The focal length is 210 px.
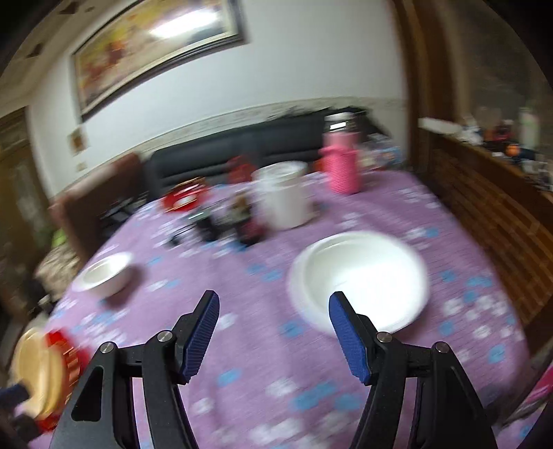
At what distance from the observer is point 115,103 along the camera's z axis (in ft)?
4.18

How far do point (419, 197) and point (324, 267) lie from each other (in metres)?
0.33

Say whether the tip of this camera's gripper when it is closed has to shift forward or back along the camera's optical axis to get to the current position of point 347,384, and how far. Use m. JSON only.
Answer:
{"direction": "forward", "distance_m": 0.038}

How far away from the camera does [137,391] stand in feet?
0.57

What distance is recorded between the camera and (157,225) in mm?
530

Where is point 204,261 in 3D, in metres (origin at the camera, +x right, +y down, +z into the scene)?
(-0.122, 0.041, 0.365)

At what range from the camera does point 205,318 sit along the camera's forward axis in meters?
0.09

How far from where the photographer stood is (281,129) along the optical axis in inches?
51.16

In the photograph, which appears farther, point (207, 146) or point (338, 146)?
point (207, 146)

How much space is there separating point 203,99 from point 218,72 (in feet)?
0.86

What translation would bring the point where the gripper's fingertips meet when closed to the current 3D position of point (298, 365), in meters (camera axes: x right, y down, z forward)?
(0.026, 0.099, 0.067)

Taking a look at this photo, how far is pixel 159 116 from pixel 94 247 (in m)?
1.18

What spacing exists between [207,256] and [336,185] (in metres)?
0.33

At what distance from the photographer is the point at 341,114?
15.37 inches

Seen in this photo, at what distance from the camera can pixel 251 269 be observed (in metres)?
0.33

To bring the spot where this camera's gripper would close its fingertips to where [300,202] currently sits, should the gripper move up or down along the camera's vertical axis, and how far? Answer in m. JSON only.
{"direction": "up", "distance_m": 0.103}

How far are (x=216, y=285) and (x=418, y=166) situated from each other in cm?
159.1

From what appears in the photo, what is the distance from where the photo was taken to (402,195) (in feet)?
1.39

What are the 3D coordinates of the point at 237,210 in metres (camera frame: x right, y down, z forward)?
(-0.065, -0.052, 0.383)

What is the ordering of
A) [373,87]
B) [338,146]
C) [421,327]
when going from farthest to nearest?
[373,87]
[338,146]
[421,327]

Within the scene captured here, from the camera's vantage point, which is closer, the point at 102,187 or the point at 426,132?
the point at 426,132

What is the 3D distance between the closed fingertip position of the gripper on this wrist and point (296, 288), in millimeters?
96

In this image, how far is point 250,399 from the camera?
172 millimetres

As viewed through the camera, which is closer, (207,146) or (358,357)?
(358,357)

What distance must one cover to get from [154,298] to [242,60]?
166.1cm

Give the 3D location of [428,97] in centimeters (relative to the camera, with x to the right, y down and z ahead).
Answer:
(92.3, -83.5, 79.1)

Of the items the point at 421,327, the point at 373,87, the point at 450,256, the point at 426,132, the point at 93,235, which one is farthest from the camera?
the point at 373,87
